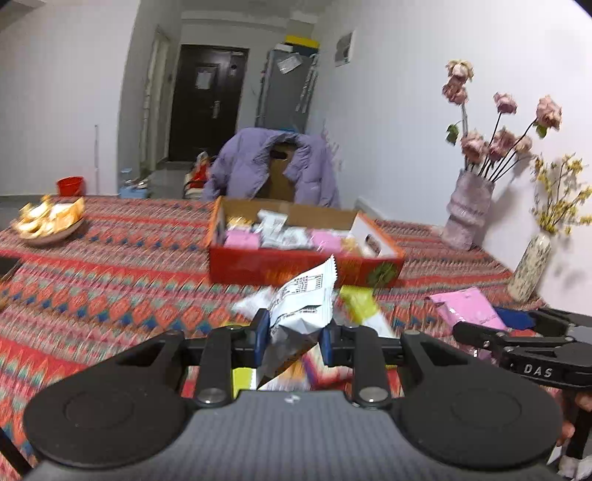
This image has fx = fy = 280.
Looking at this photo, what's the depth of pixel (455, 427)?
4.1 centimetres.

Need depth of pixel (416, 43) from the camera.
107.8 centimetres.

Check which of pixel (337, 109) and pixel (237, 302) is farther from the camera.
Pixel (337, 109).

